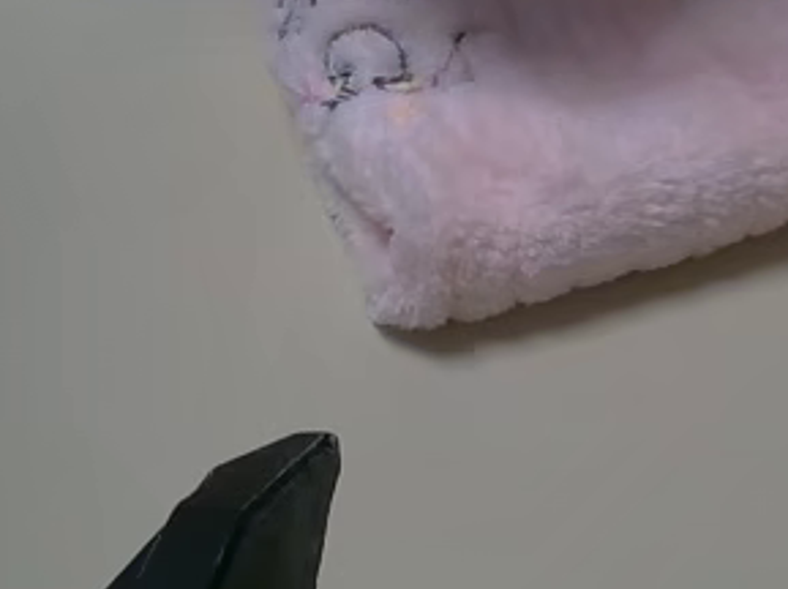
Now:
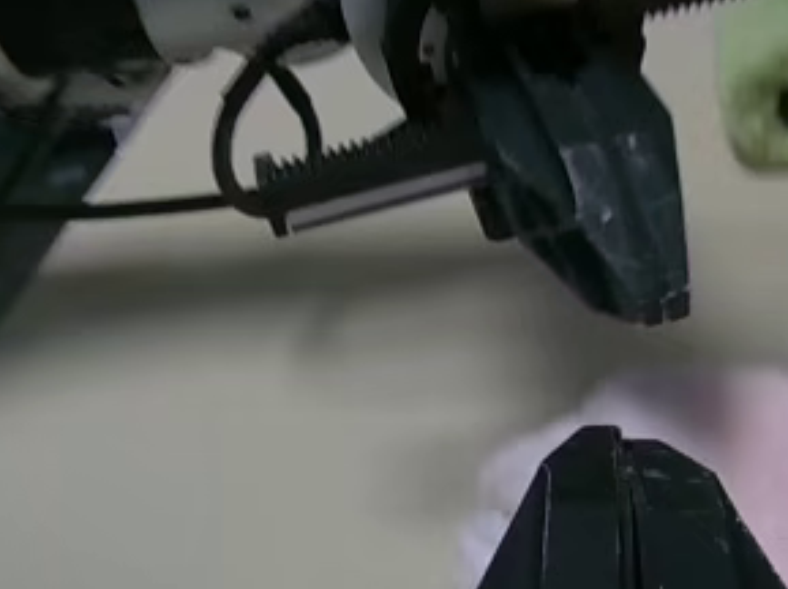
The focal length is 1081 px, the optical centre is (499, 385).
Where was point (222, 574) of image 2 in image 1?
[6, 25]
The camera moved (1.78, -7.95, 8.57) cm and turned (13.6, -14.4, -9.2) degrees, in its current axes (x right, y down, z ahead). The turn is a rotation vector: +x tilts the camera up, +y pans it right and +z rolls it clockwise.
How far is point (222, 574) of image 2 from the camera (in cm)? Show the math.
Same point in image 1: (6, 25)
Lens distortion: small
With the camera's turn undone = (6, 25) rotated by (-13.6, 14.4, 9.2) degrees = (358, 265)
Disparity in y = 265 - 574 = -309 px
Pixels from centre = 265 - 385 = -120 px
Depth = (focal length * move down - pixels from centre * move ahead) / disparity = (1081 * (-7.95) - (-120) * 8.57) / (-309) = (-8593.95 - (-1028.4)) / (-309) = -7565.55 / (-309) = 24.5 cm
